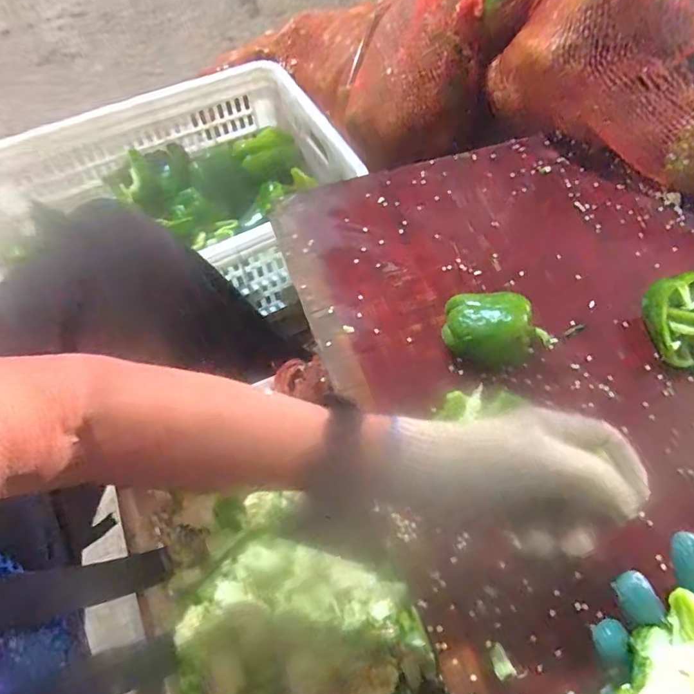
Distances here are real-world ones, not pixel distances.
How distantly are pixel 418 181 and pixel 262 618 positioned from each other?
49.9 centimetres

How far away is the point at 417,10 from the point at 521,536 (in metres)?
0.72

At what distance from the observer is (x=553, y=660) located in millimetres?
365

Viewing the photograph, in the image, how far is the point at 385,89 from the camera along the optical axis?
739 mm

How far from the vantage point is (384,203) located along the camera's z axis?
1.961 ft

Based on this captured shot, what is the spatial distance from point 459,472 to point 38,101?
57.91 inches

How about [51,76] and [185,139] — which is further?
[51,76]

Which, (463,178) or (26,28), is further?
(26,28)

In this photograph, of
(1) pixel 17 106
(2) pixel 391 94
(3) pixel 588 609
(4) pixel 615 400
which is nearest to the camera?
(3) pixel 588 609

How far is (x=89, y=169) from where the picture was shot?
0.86 m

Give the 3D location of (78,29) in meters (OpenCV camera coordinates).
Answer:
(-0.716, -0.855, 1.417)

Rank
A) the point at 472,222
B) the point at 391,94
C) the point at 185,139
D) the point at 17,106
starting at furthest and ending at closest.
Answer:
1. the point at 17,106
2. the point at 185,139
3. the point at 391,94
4. the point at 472,222

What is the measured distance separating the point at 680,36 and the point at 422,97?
0.32 metres

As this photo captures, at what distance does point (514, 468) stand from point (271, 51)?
98.5 centimetres

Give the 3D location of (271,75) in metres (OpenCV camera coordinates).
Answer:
(-0.123, -0.458, 0.864)

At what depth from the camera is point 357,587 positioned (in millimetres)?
505

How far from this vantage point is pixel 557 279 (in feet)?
1.77

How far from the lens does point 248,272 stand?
2.483 ft

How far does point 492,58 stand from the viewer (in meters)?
0.70

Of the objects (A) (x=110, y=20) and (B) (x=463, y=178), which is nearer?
(B) (x=463, y=178)

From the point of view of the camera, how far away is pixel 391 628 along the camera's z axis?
0.48 meters

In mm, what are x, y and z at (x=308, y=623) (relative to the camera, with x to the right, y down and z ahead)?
(-34, 251, 453)

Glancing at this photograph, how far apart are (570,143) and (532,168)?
0.204 feet
